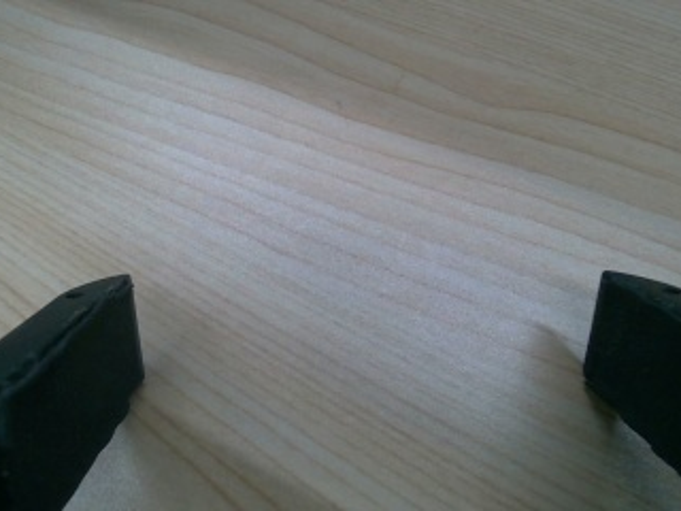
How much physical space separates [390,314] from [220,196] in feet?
0.170

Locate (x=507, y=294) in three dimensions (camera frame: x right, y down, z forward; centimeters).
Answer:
(3.8, 0.9, 10.8)

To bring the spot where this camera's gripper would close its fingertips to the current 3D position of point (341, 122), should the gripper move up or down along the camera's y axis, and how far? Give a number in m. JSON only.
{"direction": "up", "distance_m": 0.043}

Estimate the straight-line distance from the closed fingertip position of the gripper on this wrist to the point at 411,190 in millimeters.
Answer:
28

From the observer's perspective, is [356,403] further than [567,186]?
No

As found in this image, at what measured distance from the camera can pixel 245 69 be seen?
13.6 cm

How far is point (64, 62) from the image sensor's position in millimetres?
135

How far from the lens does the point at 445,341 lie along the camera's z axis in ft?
0.336

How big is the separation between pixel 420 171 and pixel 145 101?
80 millimetres

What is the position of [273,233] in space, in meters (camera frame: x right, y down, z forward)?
(-0.016, -0.005, 0.113)

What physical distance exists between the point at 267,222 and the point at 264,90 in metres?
0.044

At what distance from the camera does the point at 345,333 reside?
102mm

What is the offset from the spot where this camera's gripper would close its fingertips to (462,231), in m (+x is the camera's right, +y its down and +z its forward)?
(0.026, -0.012, 0.002)

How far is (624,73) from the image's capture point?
14.0 cm

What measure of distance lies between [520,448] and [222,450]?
0.194ft

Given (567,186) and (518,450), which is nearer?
(518,450)

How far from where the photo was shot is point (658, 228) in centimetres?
11.7

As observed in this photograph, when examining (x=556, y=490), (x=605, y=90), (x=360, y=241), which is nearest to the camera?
(x=556, y=490)

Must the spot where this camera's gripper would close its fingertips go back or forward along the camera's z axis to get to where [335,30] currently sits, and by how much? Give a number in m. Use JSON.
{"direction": "forward", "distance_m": 0.032}

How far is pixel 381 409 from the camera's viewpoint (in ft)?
0.314

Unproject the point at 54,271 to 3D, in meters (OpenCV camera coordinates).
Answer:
(-0.068, 0.004, 0.106)

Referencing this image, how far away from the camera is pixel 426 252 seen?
0.366 ft

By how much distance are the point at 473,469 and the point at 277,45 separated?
4.95 inches

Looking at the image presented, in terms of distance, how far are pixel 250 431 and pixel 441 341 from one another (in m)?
0.045

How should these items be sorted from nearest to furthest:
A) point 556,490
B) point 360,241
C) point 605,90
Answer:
point 556,490
point 360,241
point 605,90

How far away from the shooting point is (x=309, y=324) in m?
0.103
